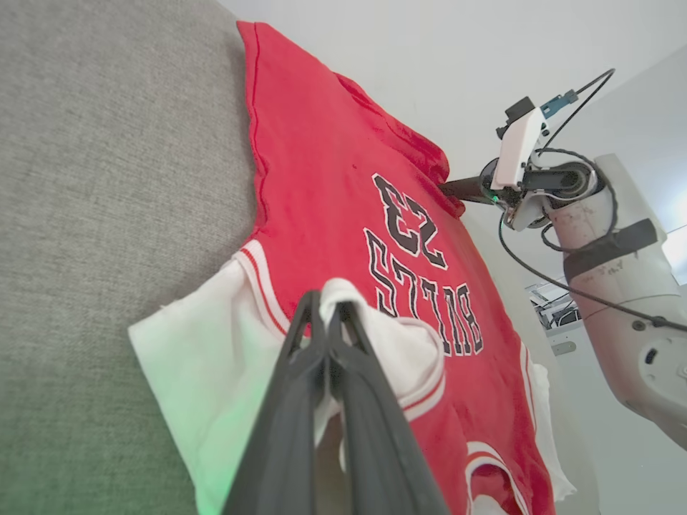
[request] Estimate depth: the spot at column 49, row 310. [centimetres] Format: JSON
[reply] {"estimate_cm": 10.1}
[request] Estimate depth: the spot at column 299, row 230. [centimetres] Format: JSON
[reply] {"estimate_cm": 17.7}
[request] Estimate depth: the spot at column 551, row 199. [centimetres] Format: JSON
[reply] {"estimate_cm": 35.6}
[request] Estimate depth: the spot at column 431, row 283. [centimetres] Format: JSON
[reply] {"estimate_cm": 29.1}
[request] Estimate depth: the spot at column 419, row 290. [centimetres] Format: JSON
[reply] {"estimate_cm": 26.9}
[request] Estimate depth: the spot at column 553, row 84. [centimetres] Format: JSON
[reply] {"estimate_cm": 61.7}
